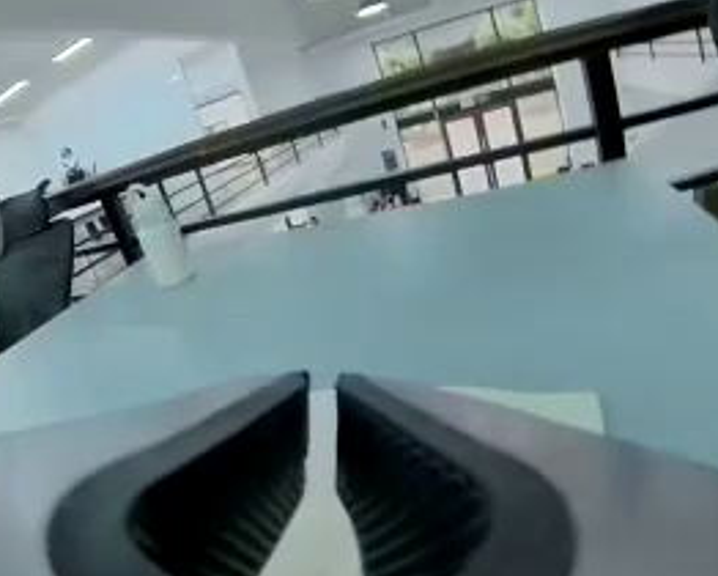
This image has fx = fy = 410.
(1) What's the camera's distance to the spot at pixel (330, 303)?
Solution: 585 mm
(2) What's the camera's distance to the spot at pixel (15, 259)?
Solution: 1098 mm
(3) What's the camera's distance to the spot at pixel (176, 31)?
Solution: 3423 mm
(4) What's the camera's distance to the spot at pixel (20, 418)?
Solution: 489 mm
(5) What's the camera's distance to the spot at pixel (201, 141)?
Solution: 992 mm
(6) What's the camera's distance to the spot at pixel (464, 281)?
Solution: 536 mm
